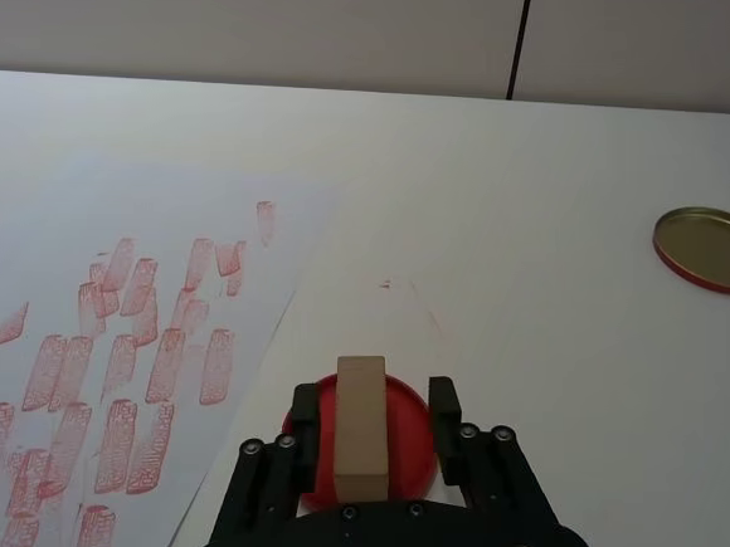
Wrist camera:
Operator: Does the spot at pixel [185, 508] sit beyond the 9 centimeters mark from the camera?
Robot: yes
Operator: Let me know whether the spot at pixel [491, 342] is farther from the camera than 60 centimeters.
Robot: no
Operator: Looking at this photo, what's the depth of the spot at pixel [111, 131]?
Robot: about 37.2 centimeters
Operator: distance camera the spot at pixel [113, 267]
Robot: about 28.4 centimeters
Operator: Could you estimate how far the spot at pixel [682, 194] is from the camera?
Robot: about 31.1 centimeters
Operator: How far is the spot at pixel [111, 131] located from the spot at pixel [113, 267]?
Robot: about 14.4 centimeters
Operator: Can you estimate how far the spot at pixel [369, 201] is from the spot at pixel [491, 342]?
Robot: about 12.1 centimeters
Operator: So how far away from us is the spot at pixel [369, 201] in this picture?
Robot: about 31.5 centimeters
